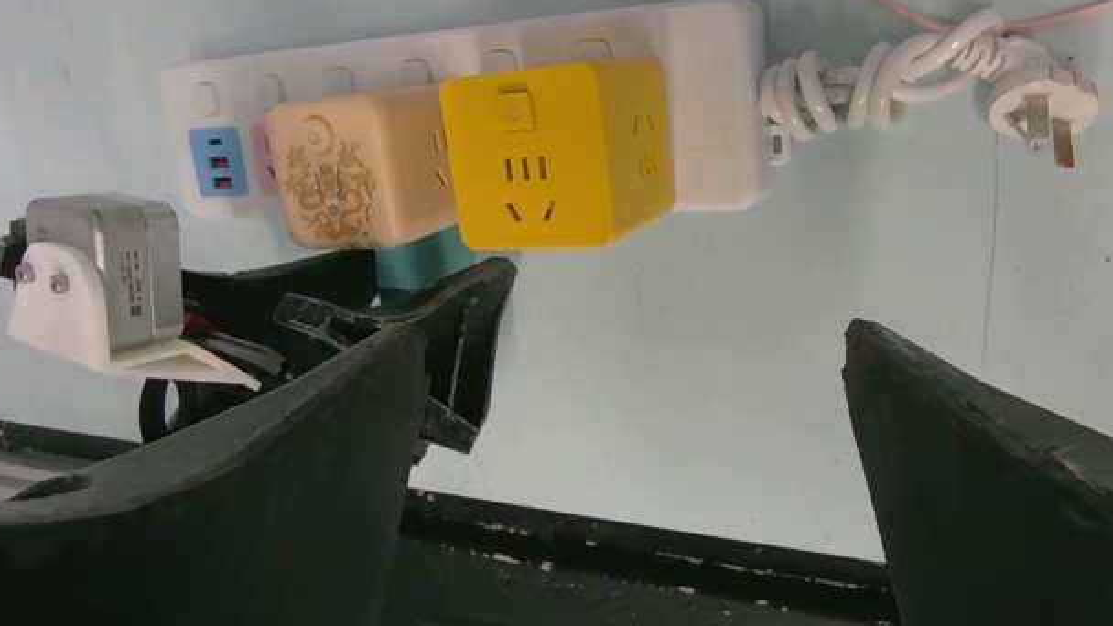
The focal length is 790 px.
Question: A scanner reads this picture one horizontal line at a time, beginning with the top line. Which of the yellow cube adapter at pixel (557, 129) or the white power strip does it reach first?
Answer: the white power strip

Question: Suppose the photo is turned upside down. Does the yellow cube adapter end up nearer the bottom than the white power strip?
Answer: no

Question: If we keep only the pixel columns to the left of the white power strip's center, is the beige cube plug's center kept?
Answer: yes

Question: A curtain drawn sideways across the camera's view hides the yellow cube adapter sooner than the beige cube plug. Was it drawn from the right or left?
Answer: right

